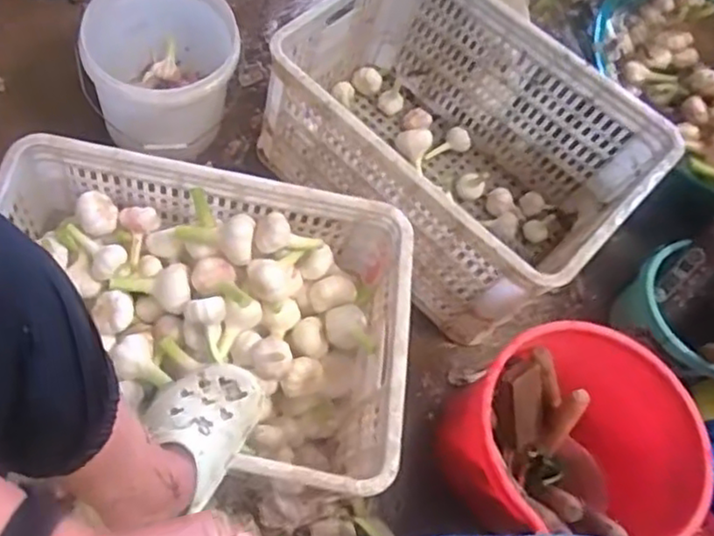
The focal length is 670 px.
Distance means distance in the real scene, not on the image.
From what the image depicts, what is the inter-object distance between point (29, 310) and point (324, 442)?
0.694m

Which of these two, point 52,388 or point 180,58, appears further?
point 180,58

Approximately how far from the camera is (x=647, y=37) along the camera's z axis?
1348mm

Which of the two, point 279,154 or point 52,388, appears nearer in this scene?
point 52,388

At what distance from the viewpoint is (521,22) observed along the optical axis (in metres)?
1.100

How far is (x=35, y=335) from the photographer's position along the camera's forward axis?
390 mm

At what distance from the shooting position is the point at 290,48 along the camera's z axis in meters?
1.023

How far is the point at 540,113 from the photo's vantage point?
46.88 inches

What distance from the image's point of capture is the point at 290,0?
137.4cm

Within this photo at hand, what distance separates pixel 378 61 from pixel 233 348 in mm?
731

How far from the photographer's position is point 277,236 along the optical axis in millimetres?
888

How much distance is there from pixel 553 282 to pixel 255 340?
39.3cm

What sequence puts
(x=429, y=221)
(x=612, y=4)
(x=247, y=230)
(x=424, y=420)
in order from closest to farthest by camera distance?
(x=247, y=230) < (x=429, y=221) < (x=424, y=420) < (x=612, y=4)

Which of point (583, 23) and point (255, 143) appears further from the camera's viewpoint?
point (583, 23)

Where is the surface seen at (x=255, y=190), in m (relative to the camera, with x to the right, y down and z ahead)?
(-0.136, -0.103, 0.863)

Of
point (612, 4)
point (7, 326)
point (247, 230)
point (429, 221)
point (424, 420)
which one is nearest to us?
point (7, 326)

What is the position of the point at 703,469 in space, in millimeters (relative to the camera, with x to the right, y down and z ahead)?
(388, 228, 881)

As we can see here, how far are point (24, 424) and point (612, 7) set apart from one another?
4.321 feet

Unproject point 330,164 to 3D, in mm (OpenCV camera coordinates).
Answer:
(-47, -169, 1081)

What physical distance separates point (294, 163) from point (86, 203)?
415 mm

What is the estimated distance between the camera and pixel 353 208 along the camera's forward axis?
888mm

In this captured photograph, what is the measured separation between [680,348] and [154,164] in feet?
2.663

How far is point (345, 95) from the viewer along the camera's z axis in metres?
1.281
